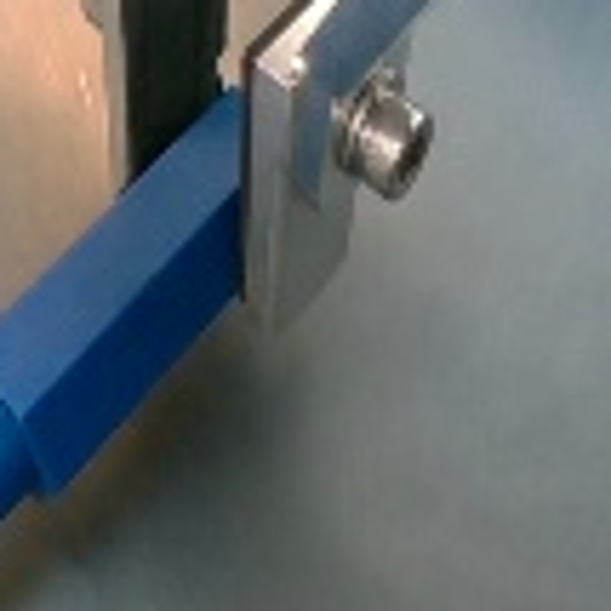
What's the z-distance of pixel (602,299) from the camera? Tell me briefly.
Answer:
The depth is 17.5 centimetres.
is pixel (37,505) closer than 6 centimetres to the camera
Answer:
no
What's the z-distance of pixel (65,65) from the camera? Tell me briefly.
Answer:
18.9 centimetres.
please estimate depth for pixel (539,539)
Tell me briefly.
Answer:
The camera is 15.0 centimetres from pixel (539,539).
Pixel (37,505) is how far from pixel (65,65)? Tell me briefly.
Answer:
Estimated: 8.0 centimetres.
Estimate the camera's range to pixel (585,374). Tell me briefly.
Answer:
16.7 centimetres.
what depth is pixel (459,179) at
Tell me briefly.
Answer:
Approximately 18.6 centimetres.
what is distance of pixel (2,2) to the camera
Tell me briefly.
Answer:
Pixel (2,2) sits about 19.7 centimetres away.
